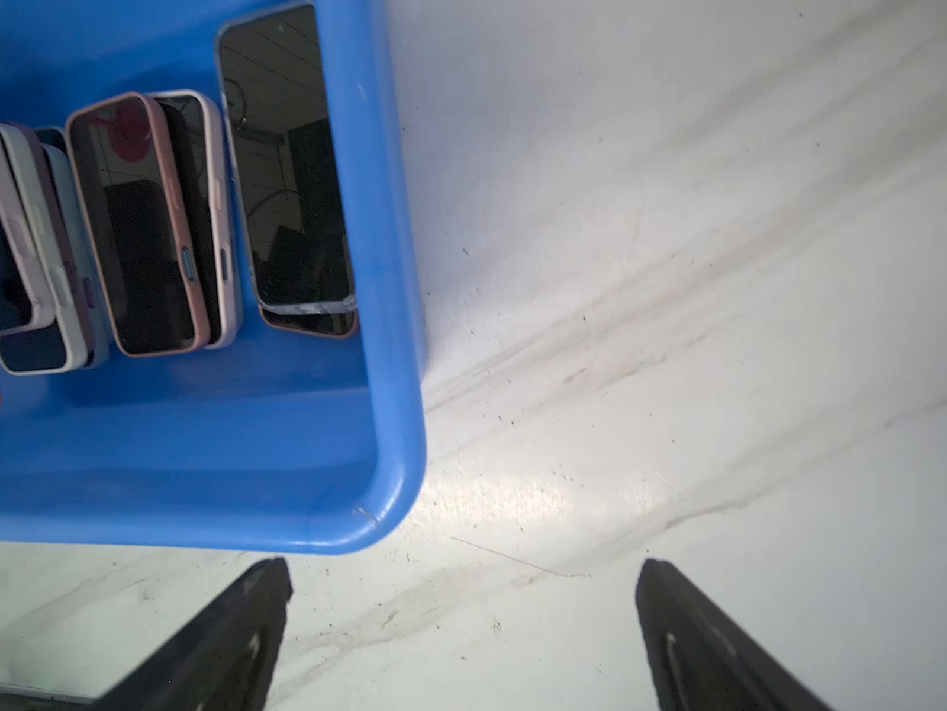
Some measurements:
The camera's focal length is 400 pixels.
### if the hand moves 9.1cm straight ahead, does it still fall short of the phone at pixel <121, 151>
Return a boolean.
True

### how to center the jaws on the phone at pixel <121, 151>? left or right, up or down, how much
21.7cm to the left, then 8.3cm up

